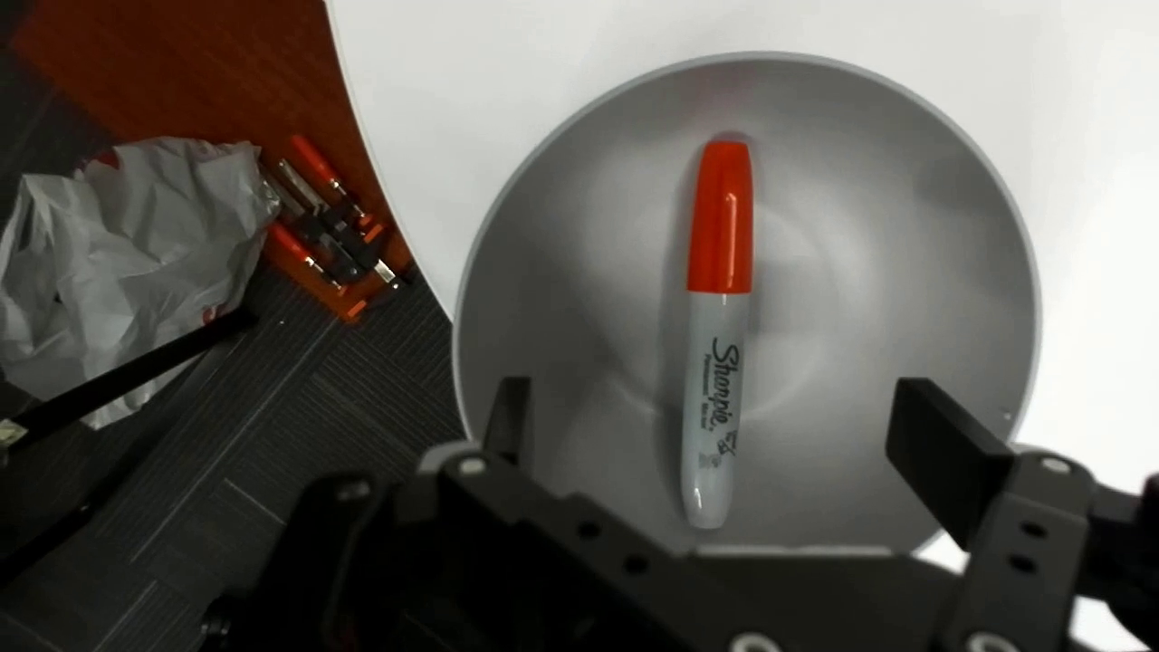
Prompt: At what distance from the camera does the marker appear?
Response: 0.230 meters

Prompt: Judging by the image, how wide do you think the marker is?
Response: 0.020 meters

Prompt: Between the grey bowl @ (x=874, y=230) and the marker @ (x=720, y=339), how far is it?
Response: 0.066 meters

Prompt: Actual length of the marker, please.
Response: 0.136 meters

